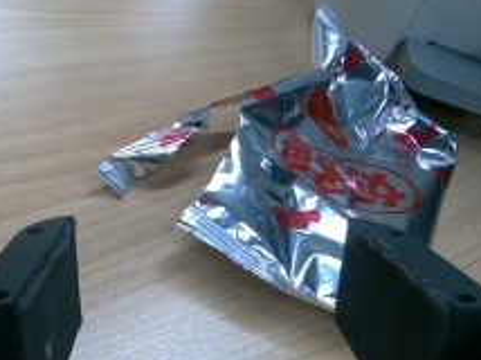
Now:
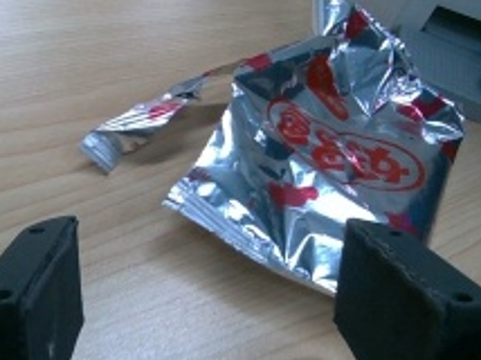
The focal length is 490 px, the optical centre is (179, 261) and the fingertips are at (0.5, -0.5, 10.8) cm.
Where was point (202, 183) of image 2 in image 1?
[212, 207]
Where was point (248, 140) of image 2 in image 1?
[254, 166]
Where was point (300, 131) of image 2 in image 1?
[302, 158]
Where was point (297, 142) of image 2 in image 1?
[300, 169]
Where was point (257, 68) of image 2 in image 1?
[261, 100]
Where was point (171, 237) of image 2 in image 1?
[183, 257]
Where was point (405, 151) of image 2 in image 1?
[401, 177]
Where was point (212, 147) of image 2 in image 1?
[221, 173]
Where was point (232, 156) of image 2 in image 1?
[240, 181]
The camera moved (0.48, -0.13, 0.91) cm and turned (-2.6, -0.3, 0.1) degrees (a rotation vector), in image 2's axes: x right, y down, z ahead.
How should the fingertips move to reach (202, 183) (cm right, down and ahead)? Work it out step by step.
Same point in image 1: (212, 207)
Lens distortion: small
Corrected for the turn = (212, 207) rotated by (2.6, 0.3, -0.1) degrees = (215, 184)
Disparity in x = 215 − 202 = 13 px
Pixels from centre = 215 − 179 = 36 px
Depth = (focal length × move right − pixels from centre × move ahead) / disparity = (490 × 0.48 − 36 × 0.91) / 13 = (235.2 − 32.76) / 13 = 202.44 / 13 = 15.6 cm
Right of the camera = (x − centre x) × depth / focal length = (202 − 179) × 15.6 / 490 = 0.7 cm
Down from the camera = (y − centre y) × depth / focal length = (183 − 261) × 15.6 / 490 = -2.5 cm
Offset = (right, down, depth) − fingertips = (0.7, -2.5, 15.6) − (0.5, -0.5, 10.8) = (0.2, -2.0, 4.8) cm
If I closed now, would that point be between the fingertips? no
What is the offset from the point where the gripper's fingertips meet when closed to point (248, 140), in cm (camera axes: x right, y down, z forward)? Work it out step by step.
Same point in image 1: (254, 166)
Lens distortion: small
Corrected for the turn = (254, 166) rotated by (2.6, 0.3, -0.1) degrees = (257, 142)
Disparity in x = 257 − 248 = 9 px, too small to triangulate
Depth by eye ≈ 17.1 cm
Right of the camera = (x − centre x) × depth / focal length = (248 − 179) × 17.1 / 490 = 2.4 cm
Down from the camera = (y − centre y) × depth / focal length = (140 − 261) × 17.1 / 490 = -4.2 cm
Offset = (right, down, depth) − fingertips = (2.4, -4.2, 17.1) − (0.5, -0.5, 10.8) = (1.9, -3.7, 6.3) cm
If I closed now, would that point be between the fingertips? no
